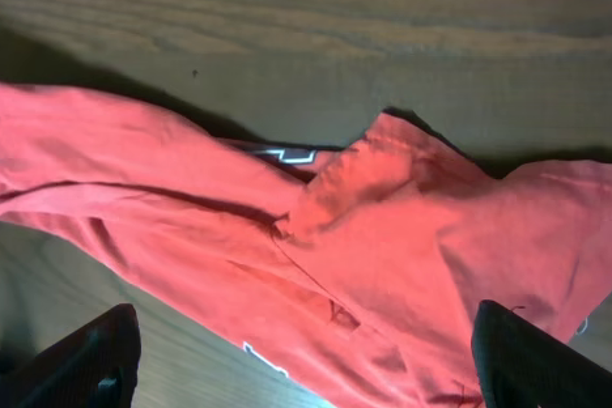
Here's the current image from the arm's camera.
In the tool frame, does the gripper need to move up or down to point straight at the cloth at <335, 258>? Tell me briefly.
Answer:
Shift down.
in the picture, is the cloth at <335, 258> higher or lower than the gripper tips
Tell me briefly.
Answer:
In the picture, the cloth at <335, 258> appears higher than the gripper tips.
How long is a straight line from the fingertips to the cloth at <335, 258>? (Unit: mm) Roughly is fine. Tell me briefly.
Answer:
The cloth at <335, 258> lies roughly 195 mm from the fingertips.
